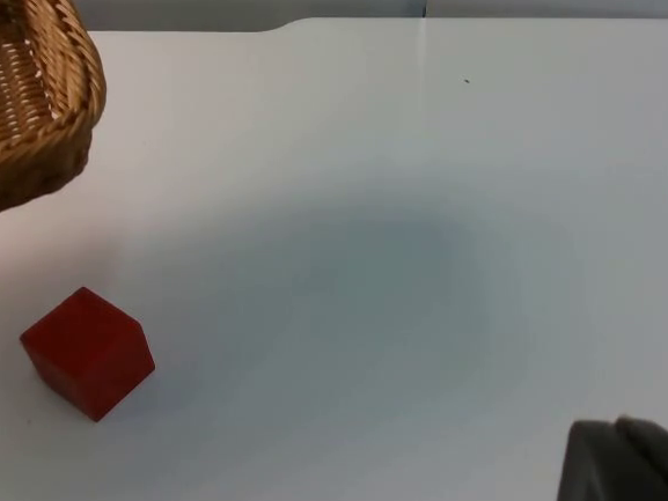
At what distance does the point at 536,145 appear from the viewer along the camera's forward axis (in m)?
0.62

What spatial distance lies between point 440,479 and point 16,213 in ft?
1.24

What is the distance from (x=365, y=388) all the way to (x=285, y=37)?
430 millimetres

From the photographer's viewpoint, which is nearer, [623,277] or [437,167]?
[623,277]

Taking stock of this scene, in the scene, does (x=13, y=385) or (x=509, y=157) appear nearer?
(x=13, y=385)

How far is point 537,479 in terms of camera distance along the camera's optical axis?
0.40m

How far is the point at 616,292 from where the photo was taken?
0.50 metres

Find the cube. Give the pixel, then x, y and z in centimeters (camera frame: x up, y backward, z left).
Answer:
(88, 352), at (-5.8, -40.3, 13.9)

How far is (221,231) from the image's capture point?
1.777 feet

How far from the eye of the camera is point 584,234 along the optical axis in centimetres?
53.9

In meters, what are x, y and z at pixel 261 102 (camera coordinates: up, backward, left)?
(0.136, -0.658, 0.067)

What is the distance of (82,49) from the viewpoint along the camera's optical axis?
0.38 metres

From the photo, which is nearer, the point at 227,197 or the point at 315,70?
the point at 227,197

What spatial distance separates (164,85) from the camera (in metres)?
0.68

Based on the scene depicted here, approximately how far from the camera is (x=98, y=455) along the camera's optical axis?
41.3cm

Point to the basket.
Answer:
(35, 110)

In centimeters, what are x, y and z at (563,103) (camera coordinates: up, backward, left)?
(13.6, -65.8, -21.1)

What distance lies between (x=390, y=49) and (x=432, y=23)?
68mm

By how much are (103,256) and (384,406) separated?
0.24m
